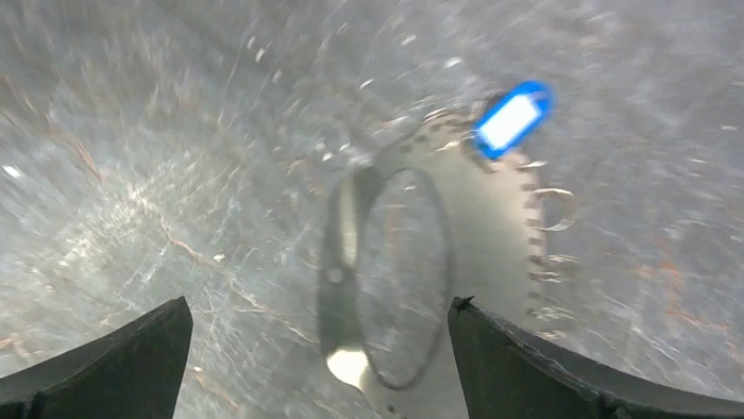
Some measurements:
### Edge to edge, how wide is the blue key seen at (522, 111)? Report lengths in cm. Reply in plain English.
The true width of the blue key seen at (522, 111) is 2.2 cm.

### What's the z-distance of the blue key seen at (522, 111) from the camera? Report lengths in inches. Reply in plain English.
The blue key seen at (522, 111) has a depth from the camera of 9.0 in.

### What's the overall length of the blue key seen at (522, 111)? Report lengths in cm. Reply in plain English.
A ruler laid along the blue key seen at (522, 111) would read about 4.9 cm.

